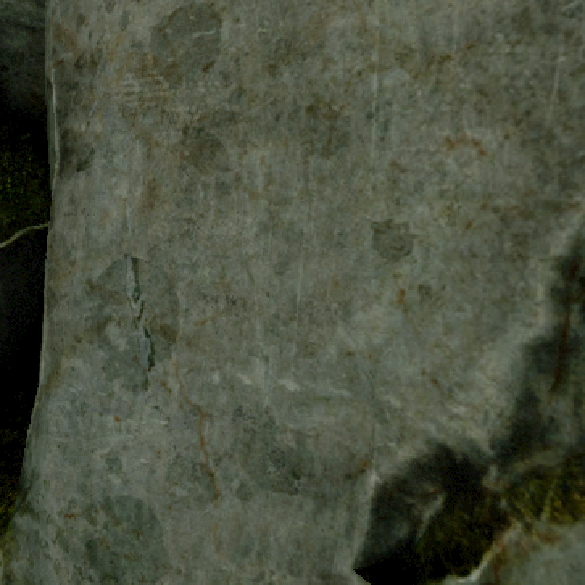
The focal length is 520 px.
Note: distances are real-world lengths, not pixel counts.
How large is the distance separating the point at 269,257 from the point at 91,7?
78 centimetres

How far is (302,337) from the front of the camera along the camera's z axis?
1.04 m

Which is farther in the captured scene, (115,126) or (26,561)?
(26,561)

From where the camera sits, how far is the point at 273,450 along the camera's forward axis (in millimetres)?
1061

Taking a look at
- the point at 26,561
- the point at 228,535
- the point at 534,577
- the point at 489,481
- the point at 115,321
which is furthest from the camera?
the point at 26,561

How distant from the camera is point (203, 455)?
3.60 feet

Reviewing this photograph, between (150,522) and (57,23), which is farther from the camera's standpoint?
(57,23)

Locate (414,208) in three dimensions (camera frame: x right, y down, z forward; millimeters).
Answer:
(210, -155, 953)

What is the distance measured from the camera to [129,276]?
3.72ft

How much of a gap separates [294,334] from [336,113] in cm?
43

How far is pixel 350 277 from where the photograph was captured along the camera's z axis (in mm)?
999

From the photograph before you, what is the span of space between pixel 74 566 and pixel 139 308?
0.60m

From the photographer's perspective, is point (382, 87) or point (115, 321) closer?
point (382, 87)

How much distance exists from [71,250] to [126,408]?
399mm

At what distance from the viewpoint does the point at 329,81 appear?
38.1 inches

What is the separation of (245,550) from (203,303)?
488 millimetres

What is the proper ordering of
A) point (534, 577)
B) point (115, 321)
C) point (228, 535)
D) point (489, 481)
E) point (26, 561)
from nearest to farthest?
point (534, 577), point (489, 481), point (228, 535), point (115, 321), point (26, 561)

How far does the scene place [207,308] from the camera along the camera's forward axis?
109 cm

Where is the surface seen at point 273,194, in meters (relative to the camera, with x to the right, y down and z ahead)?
(-0.04, -0.20, 1.02)

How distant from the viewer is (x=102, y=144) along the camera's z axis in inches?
45.0

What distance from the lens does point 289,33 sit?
38.7 inches

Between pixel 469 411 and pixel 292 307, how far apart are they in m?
0.35

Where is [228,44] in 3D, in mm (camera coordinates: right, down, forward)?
(-136, -520, 1022)
